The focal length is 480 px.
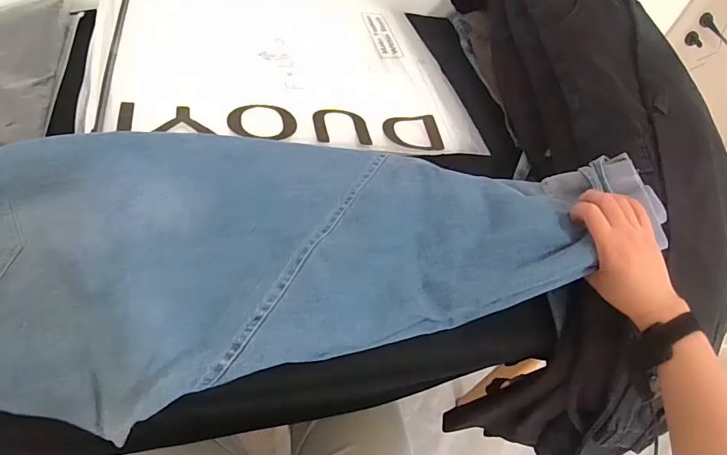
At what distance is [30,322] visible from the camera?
0.30m

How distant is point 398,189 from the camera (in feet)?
1.60

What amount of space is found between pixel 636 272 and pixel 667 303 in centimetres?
4.2

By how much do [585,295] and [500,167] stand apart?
0.21 metres

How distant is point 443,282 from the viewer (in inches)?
18.01

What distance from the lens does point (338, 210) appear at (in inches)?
17.65

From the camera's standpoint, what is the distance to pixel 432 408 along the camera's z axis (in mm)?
1190

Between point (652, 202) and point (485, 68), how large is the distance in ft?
1.13

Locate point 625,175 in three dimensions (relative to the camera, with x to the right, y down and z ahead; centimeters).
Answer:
(29.4, -7.2, 47.8)

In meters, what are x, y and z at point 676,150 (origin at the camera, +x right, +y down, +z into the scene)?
(0.428, -0.129, 0.544)

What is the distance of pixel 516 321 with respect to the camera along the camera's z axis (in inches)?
19.53

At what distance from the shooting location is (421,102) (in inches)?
23.68

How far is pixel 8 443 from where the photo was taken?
37.4 centimetres

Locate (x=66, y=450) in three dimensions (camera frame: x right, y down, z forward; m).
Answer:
(-0.311, 0.227, 0.390)

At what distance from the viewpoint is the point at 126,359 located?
309mm

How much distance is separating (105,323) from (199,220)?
121mm
